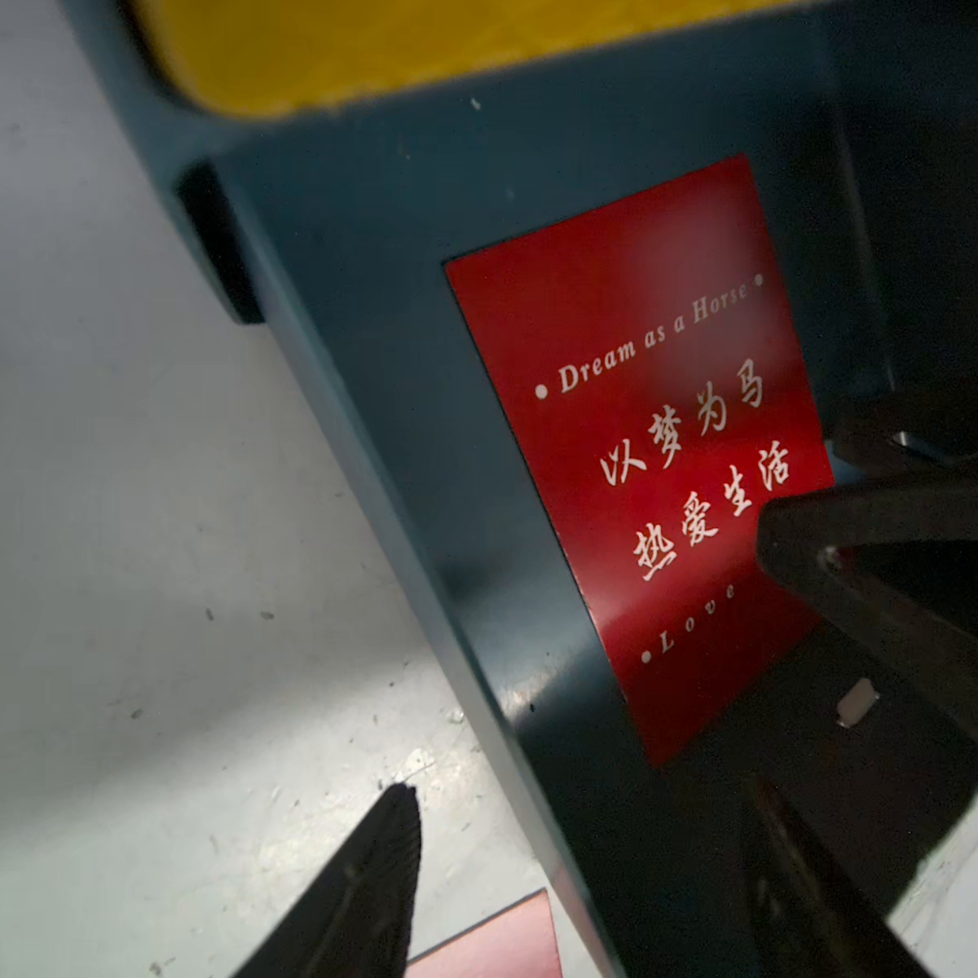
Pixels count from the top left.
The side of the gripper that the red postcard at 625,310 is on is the right.
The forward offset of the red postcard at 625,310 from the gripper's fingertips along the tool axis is 8.6 cm.
